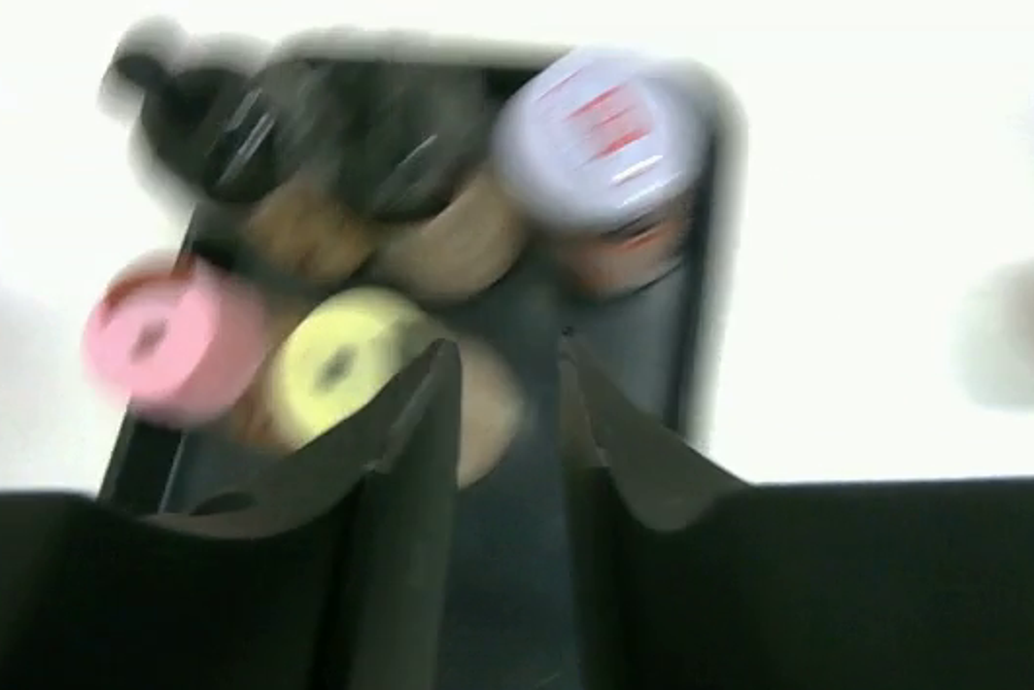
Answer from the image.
- Any idea how wide the white round lid is? I need it in centimeters. No need to be exact.
- Roughly 6 cm.
- Tell me how far into the scene the small pink-lidded jar near (x=173, y=337) sits, measured from the camera. I need it in centimeters. No need to be exact.
- Roughly 24 cm from the viewpoint.
